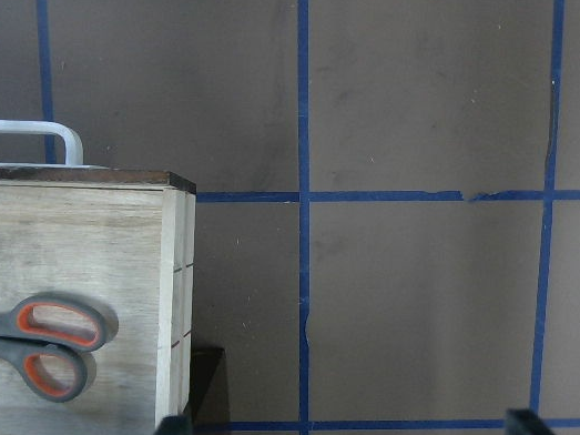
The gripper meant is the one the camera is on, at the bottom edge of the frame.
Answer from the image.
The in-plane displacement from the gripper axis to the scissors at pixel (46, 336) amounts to 8.2 inches to the left and 1.6 inches down.
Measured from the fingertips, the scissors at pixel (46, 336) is 11.9 inches away.
